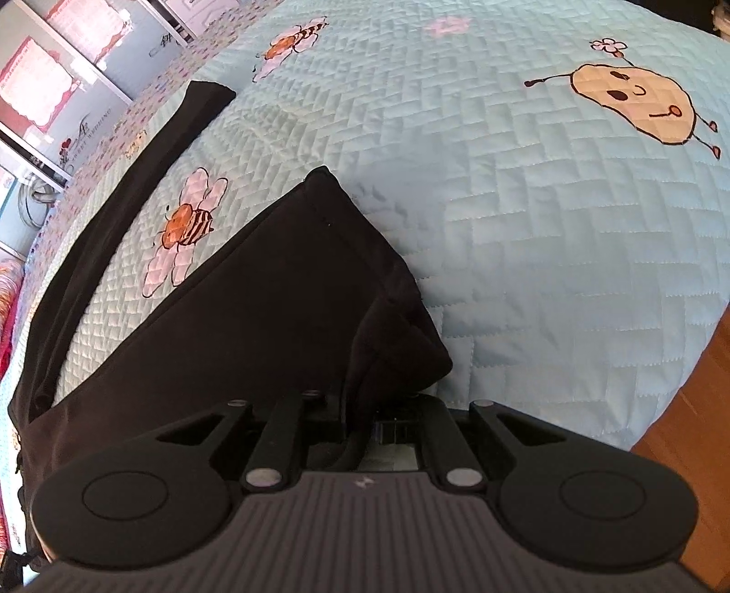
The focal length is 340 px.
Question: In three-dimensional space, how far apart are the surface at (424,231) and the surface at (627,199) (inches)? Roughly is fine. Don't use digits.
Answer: four inches

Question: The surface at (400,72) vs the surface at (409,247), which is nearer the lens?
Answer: the surface at (409,247)

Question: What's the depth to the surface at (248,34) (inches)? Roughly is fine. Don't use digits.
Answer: twenty-one inches

